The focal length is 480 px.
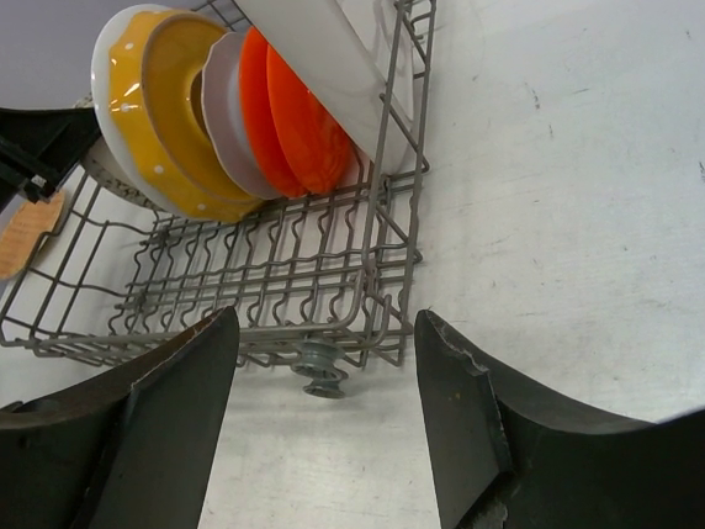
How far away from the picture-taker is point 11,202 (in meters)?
0.84

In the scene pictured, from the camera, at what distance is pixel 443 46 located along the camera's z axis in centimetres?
47.3

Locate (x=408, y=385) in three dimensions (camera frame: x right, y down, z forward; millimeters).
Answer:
(38, 83, 330)

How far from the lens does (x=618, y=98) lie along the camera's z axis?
0.35 metres

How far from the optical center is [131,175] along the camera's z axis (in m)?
0.39

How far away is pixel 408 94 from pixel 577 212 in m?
0.16

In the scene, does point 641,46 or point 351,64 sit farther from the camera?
point 641,46

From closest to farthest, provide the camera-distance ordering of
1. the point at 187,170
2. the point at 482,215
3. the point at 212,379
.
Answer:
1. the point at 212,379
2. the point at 482,215
3. the point at 187,170

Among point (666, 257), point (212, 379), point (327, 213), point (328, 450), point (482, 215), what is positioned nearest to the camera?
point (212, 379)

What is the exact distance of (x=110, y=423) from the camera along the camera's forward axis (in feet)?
0.23

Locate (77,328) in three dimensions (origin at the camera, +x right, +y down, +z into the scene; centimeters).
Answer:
(-34.0, 7.9, 58.5)

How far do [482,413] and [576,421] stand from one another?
0.052 feet

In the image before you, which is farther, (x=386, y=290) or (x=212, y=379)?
(x=386, y=290)

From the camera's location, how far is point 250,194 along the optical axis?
1.401 feet

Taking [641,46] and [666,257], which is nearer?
[666,257]

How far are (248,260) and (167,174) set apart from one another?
0.12 m

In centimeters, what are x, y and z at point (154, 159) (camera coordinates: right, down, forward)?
(-15.4, -8.1, 37.2)

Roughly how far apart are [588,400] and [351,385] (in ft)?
0.52

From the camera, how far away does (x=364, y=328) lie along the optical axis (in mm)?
363

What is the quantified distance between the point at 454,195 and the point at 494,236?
0.05m

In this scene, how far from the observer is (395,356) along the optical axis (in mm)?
345

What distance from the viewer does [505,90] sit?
15.91 inches

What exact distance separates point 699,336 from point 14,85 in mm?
912
